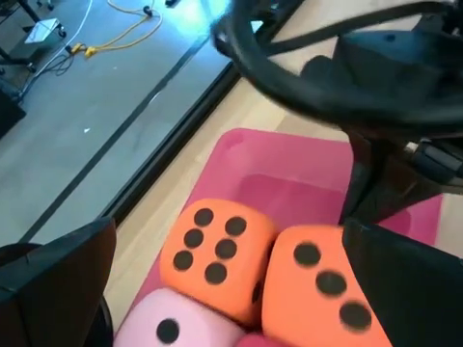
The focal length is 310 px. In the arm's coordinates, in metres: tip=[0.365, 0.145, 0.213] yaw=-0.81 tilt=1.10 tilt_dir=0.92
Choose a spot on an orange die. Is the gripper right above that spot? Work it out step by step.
Orange die: pixel (214, 256)
Where the gripper would land: (272, 333)
Offset right in the picture ~ -0.037 m
Offset up in the picture ~ 0.059 m
Picture right, in the arm's axes = (cos(yaw), sin(yaw)) = (cos(-0.81), sin(-0.81)) = (0.689, -0.724)
Picture up, in the arm's axes = (-sin(yaw), cos(yaw)) = (0.724, 0.689)
Move = offset right * picture right + offset up * picture up = -0.037 * (0.689, -0.724) + 0.059 * (0.724, 0.689) = (0.017, 0.067) m
New position = tip + move = (0.365, 0.145) + (0.017, 0.067) = (0.382, 0.212) m
Length of the move = sqrt(0.017**2 + 0.067**2) = 0.069 m
Lined up (within 0.02 m)? 0.069 >= 0.02, so no
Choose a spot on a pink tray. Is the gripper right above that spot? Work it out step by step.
Pink tray: pixel (281, 173)
Where the gripper would land: (272, 333)
Offset right in the picture ~ 0.031 m
Offset up in the picture ~ 0.185 m
Picture right, in the arm's axes = (cos(yaw), sin(yaw)) = (cos(-0.81), sin(-0.81)) = (0.689, -0.724)
Picture up, in the arm's axes = (-sin(yaw), cos(yaw)) = (0.724, 0.689)
Move = offset right * picture right + offset up * picture up = 0.031 * (0.689, -0.724) + 0.185 * (0.724, 0.689) = (0.155, 0.105) m
New position = tip + move = (0.365, 0.145) + (0.155, 0.105) = (0.520, 0.250) m
Length of the move = sqrt(0.155**2 + 0.105**2) = 0.187 m
Lined up (within 0.02 m)? 0.187 >= 0.02, so no
